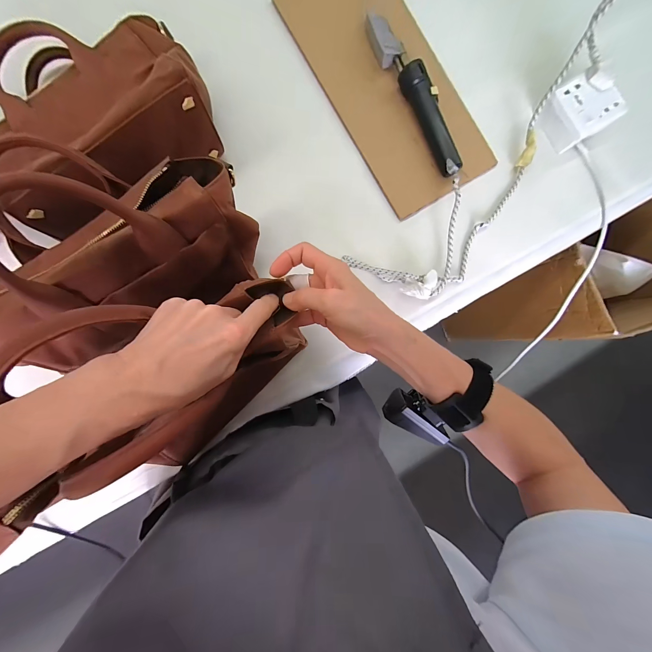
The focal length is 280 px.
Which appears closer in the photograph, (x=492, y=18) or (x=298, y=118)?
(x=298, y=118)

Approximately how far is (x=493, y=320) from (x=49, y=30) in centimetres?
124.9

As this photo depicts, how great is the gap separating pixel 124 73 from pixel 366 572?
54.0 cm

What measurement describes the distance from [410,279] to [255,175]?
0.891ft

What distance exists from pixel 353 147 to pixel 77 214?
371mm

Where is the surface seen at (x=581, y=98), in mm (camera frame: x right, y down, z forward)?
(385, -342, 425)

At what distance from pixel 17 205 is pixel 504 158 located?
637mm

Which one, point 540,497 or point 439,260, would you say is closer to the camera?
point 540,497

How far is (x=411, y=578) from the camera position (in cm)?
12.8

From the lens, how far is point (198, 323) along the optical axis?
193 mm

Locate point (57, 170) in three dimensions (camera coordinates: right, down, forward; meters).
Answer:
(-0.263, -0.152, 0.277)

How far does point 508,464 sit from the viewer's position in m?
0.25

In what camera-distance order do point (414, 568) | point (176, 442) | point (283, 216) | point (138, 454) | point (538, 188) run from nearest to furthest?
point (414, 568) < point (138, 454) < point (176, 442) < point (283, 216) < point (538, 188)

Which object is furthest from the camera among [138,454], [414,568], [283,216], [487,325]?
[487,325]

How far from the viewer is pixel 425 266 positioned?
0.44 m

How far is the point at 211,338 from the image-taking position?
0.629ft

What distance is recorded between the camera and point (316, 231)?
41.1 cm

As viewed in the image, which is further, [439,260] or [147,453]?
[439,260]

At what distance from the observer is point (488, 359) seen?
113.7 centimetres

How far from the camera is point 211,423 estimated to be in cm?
36.6

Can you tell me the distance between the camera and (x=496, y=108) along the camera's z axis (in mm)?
481

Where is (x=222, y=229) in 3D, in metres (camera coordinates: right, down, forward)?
(-0.110, -0.103, 0.301)

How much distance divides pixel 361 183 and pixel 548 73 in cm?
37.9
